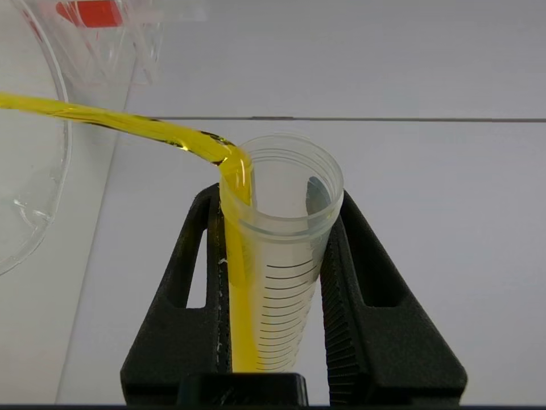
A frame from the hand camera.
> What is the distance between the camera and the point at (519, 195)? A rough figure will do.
approx. 37 centimeters
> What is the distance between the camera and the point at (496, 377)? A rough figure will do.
approx. 31 centimeters
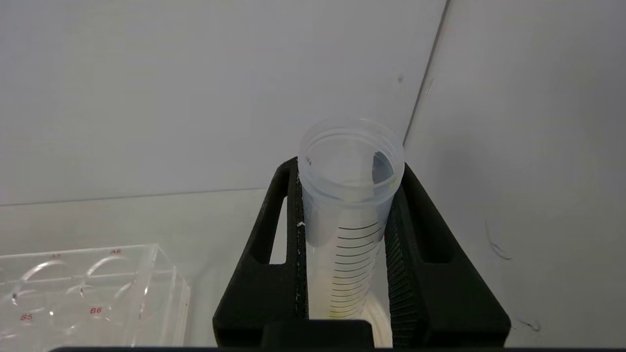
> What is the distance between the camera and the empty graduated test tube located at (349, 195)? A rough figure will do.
approx. 10 centimeters
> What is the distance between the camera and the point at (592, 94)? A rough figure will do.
approx. 11 centimeters
